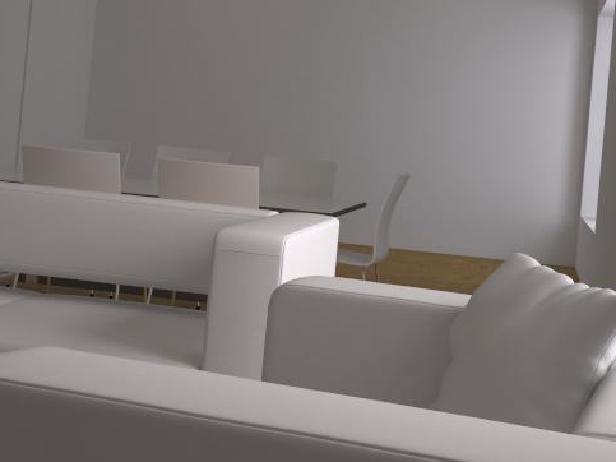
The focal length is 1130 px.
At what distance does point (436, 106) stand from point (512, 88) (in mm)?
771

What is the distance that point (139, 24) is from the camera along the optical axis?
11815mm

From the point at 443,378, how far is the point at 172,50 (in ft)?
33.6

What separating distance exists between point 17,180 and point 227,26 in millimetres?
6131

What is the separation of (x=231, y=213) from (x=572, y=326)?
6.44 ft

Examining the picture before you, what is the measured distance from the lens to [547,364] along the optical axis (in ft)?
5.11

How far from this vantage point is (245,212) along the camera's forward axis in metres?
3.43

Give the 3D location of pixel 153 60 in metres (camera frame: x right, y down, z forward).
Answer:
(-1.62, -1.79, 11.81)

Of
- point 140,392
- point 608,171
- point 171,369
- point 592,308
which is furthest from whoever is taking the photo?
point 608,171

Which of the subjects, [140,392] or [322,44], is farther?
[322,44]

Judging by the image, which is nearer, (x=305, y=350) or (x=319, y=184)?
(x=305, y=350)

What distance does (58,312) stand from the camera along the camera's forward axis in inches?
130

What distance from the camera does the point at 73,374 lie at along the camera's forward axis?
119 cm

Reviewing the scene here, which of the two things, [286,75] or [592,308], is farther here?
[286,75]

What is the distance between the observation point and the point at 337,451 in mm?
1038

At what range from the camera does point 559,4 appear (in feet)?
36.0

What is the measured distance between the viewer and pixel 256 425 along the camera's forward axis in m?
1.07

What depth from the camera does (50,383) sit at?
116 cm

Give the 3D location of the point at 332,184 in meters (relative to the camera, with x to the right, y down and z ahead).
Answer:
(0.15, -0.29, 7.04)

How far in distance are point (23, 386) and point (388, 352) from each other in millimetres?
917

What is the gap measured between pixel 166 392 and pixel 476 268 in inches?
365

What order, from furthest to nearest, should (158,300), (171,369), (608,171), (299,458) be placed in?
1. (608,171)
2. (158,300)
3. (171,369)
4. (299,458)

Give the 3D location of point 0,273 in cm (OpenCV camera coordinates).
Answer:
(-169, 23, 636)
